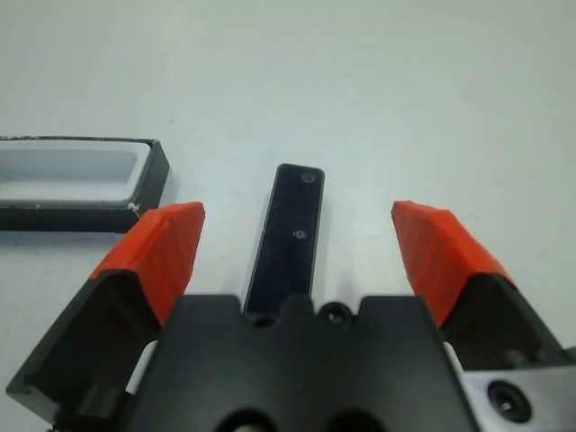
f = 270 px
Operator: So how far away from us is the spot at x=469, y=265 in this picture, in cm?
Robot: 7.3 centimetres.
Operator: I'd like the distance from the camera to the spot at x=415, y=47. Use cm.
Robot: 26.8 centimetres.
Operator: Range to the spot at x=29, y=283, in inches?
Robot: 5.0 inches.
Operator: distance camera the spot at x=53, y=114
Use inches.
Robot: 7.4 inches.
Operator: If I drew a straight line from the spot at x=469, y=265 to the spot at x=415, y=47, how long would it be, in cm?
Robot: 28.6 centimetres.
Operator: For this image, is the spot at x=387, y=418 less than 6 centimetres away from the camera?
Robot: Yes.
